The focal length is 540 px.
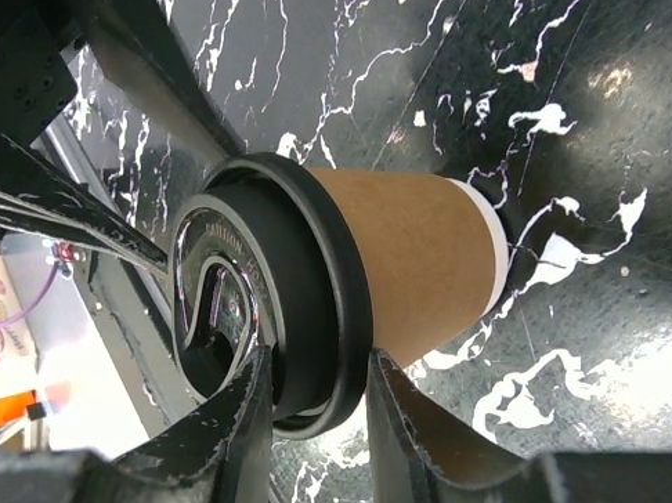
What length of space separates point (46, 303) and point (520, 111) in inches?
28.33

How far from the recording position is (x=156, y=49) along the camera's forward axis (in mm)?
165

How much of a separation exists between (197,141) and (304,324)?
9.0 cm

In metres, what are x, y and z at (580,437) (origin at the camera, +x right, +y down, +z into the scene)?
(0.089, 0.068, 0.193)

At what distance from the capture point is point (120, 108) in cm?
45.2

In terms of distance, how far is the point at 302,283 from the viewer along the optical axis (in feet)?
0.448

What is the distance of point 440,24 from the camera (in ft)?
0.702

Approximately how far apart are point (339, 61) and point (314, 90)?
2.2cm

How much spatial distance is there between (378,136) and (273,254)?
126mm

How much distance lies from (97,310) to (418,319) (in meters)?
0.483

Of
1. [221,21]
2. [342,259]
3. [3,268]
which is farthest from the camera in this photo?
[3,268]

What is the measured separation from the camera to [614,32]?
0.169m

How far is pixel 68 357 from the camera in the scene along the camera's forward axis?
69.8 centimetres

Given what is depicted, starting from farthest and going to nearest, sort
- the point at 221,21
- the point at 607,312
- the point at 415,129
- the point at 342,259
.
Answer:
the point at 221,21
the point at 415,129
the point at 607,312
the point at 342,259

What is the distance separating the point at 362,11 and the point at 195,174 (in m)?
0.178

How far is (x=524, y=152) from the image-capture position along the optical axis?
195 mm

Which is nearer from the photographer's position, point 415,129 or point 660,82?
point 660,82

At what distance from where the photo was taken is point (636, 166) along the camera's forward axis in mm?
169

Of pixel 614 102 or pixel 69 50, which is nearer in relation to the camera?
pixel 614 102

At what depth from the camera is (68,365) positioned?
705 mm

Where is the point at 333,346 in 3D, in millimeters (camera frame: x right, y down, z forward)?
(-1, 25, 140)

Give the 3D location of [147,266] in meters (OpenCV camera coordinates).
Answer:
(-0.064, 0.005, 0.183)

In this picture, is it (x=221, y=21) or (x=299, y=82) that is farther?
(x=221, y=21)
